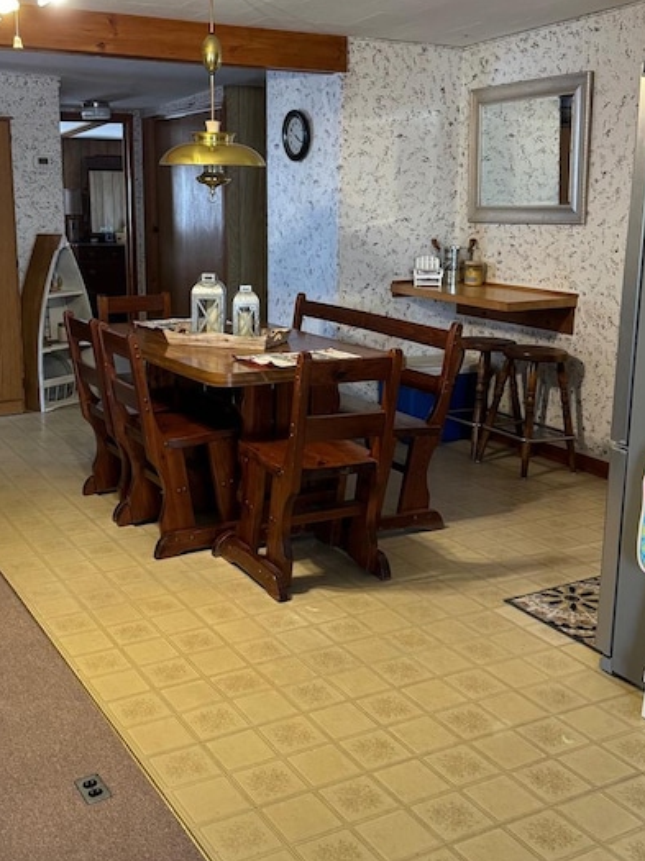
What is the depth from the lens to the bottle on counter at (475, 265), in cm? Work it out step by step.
Edge pixels: (473, 237), (473, 287)
True size parallel to the image plane ≈ 29.8 cm
Size in the image = 287 - 237 = 50 px
Focal length ≈ 930 px
Distance = focal length · true size / size in the image = 930 · 29.8 / 50 = 554.3 cm
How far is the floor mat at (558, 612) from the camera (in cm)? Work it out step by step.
Edge pixels: (507, 604), (598, 604)
True size parallel to the image plane ≈ 31.6 cm
Size in the image = 598 - 507 = 91 px
Distance = focal length · true size / size in the image = 930 · 31.6 / 91 = 322.9 cm
